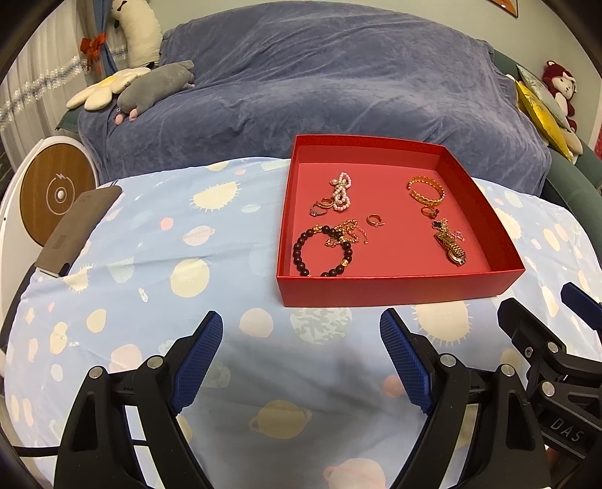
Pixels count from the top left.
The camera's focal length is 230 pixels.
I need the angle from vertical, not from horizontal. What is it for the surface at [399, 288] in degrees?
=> 0°
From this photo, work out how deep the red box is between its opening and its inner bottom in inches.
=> 1.8 inches
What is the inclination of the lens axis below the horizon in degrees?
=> 50°
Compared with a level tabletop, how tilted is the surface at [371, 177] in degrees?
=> 2°
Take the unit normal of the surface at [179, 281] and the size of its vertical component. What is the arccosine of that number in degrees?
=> 0°
